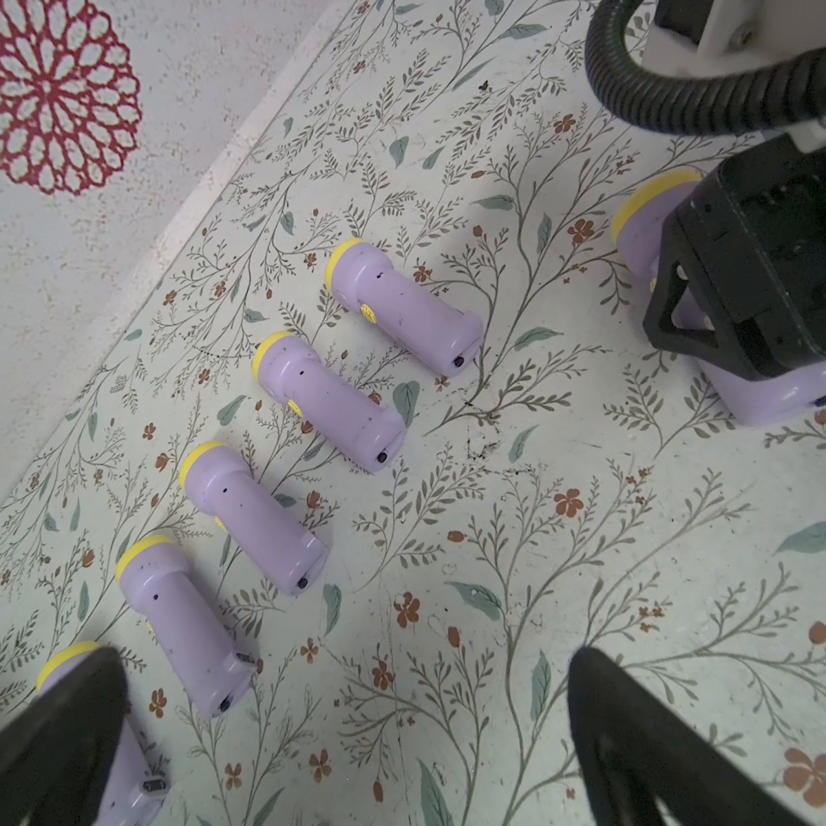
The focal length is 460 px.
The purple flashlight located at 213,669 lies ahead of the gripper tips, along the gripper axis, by 12 centimeters.
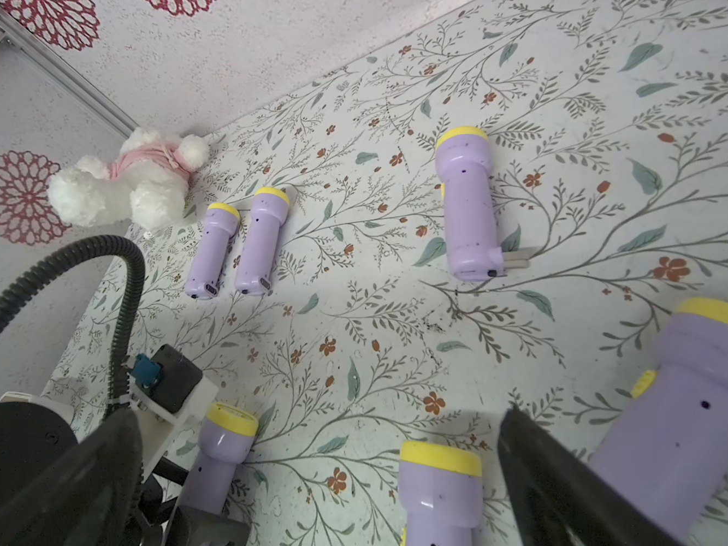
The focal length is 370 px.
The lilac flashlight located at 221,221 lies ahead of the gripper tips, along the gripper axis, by 38 centimeters.
